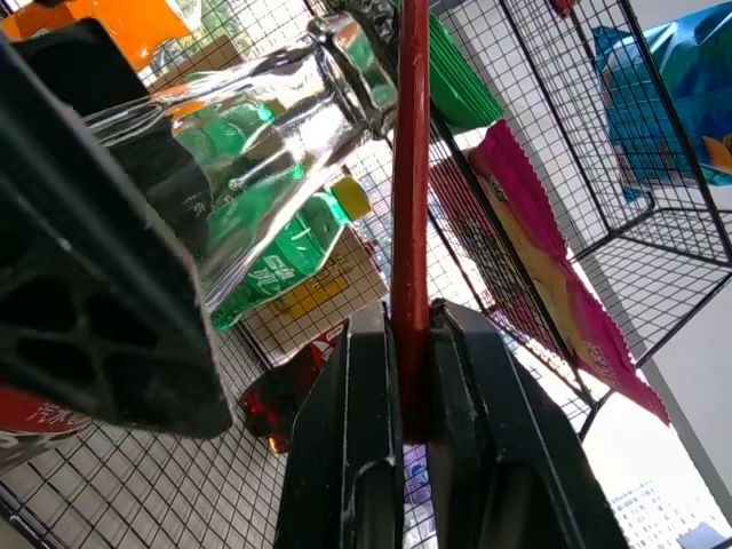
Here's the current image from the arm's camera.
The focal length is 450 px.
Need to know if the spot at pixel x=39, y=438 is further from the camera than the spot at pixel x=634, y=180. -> No.
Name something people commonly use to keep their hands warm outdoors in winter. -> Gloves or mittens
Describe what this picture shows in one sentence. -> A dark gripper holds a red rod in front of a black wire mesh basket containing bottles and colorful snack packages, with a clear bottle tilted across the upper left.
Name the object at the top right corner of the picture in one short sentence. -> It is a shiny blue package, seen behind the wire mesh.
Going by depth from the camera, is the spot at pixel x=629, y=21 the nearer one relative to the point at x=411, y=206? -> No.
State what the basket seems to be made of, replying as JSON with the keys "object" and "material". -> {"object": "basket", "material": "black metal wire"}
